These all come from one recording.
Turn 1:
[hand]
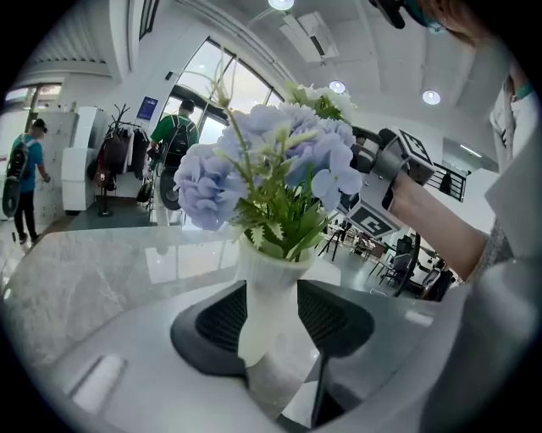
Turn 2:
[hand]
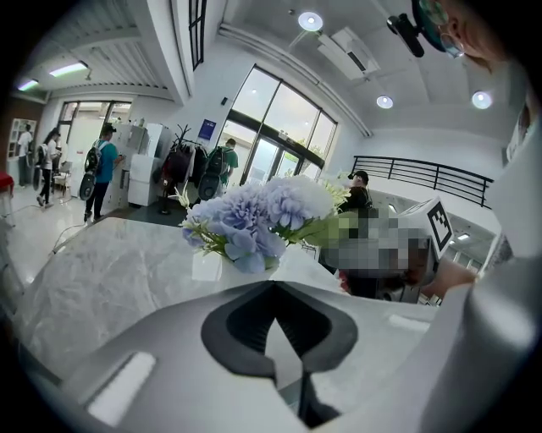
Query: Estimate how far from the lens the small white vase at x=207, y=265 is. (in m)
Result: 0.423 m.
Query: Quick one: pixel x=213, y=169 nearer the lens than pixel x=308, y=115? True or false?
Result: True.
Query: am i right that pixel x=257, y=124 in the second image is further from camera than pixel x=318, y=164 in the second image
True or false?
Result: False.
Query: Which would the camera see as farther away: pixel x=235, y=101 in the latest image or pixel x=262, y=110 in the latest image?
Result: Pixel x=262, y=110 in the latest image.
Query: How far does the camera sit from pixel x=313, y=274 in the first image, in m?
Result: 0.519 m.
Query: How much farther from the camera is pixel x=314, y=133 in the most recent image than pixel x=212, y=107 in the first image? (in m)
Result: 1.350 m.
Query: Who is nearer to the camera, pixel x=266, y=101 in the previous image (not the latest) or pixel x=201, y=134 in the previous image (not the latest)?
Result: Pixel x=201, y=134 in the previous image (not the latest).
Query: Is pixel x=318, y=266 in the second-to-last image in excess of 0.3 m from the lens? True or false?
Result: True.
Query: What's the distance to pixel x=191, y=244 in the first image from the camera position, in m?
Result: 0.438 m.
